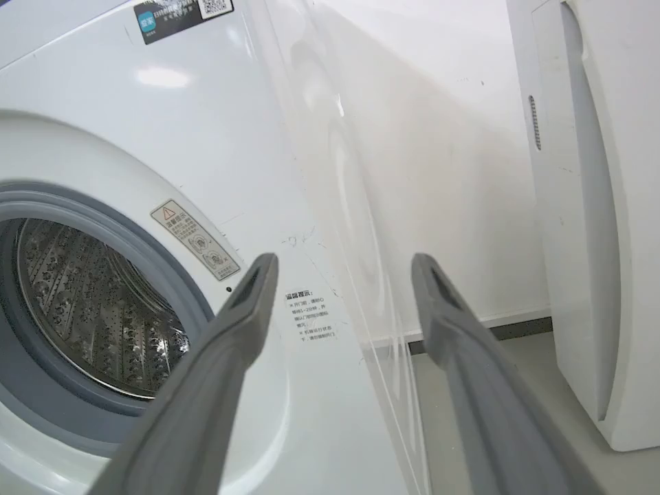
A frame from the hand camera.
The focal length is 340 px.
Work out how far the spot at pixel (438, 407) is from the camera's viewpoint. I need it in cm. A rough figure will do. 72 cm
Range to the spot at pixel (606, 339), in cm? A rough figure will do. 48 cm
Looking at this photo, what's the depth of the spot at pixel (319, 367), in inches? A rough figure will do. 12 in
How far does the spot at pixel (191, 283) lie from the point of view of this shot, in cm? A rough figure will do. 31 cm
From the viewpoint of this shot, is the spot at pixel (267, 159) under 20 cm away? No
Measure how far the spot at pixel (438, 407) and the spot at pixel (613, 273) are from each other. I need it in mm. 443 mm
